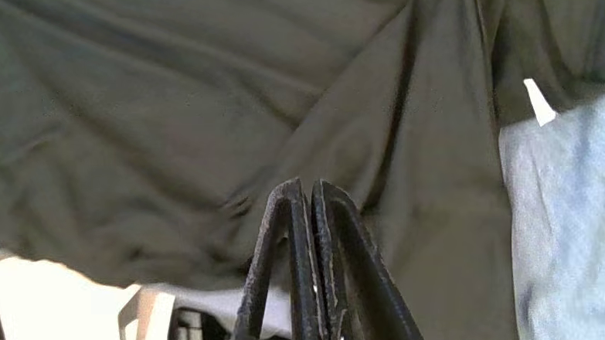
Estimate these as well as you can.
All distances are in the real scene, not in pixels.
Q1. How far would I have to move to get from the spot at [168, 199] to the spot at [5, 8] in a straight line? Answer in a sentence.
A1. The segment joining the spot at [168, 199] and the spot at [5, 8] has a length of 21.6 centimeters.

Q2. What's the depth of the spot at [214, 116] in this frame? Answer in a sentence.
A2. The depth of the spot at [214, 116] is 37.5 centimeters.

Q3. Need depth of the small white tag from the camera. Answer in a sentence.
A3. The small white tag lies at roughly 29.7 centimeters from the camera.

